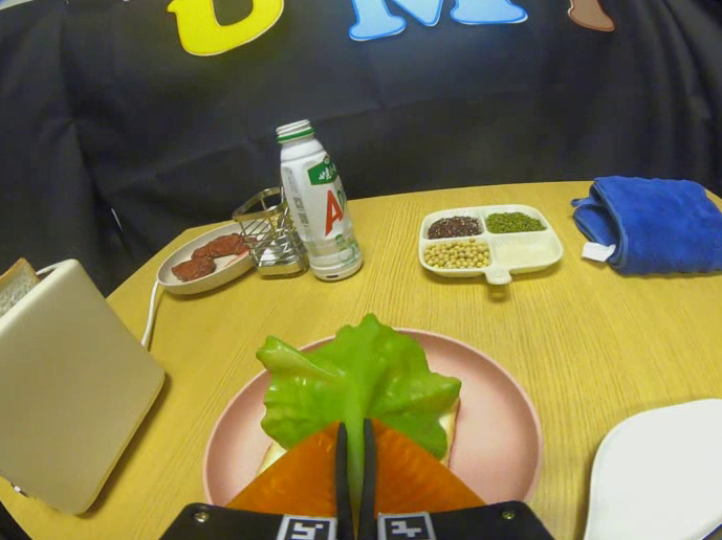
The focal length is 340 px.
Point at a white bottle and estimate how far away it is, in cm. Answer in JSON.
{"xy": [319, 204], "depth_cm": 34.8}
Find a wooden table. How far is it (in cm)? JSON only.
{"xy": [622, 339], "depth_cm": 22.1}
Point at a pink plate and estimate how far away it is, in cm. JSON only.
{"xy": [500, 424], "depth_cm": 18.5}
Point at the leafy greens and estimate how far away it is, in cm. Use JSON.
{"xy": [354, 380], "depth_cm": 16.0}
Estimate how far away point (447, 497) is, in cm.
8.1
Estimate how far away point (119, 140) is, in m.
0.694
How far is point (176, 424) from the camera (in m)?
0.258
